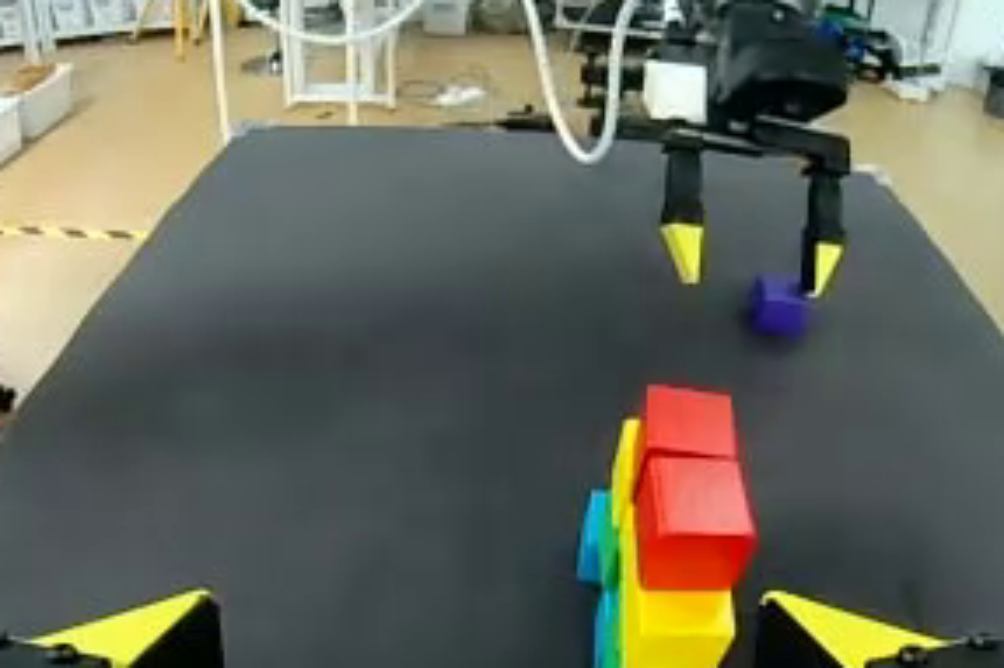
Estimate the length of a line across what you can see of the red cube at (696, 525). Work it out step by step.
Physical size ~ 3.9 cm
Edge pixels: (696, 459), (696, 589)
Apparent size = 589 - 459 = 130 px
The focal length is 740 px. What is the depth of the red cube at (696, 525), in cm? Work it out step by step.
Distance from the camera = focal length * physical size / apparent size = 740 * 3.9 / 130 = 22.2 cm
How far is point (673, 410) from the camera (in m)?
0.240
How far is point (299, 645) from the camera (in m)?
0.284
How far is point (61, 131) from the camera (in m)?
2.680
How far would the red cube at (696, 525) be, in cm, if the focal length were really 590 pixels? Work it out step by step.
Distance from the camera = focal length * physical size / apparent size = 590 * 3.9 / 130 = 17.7 cm
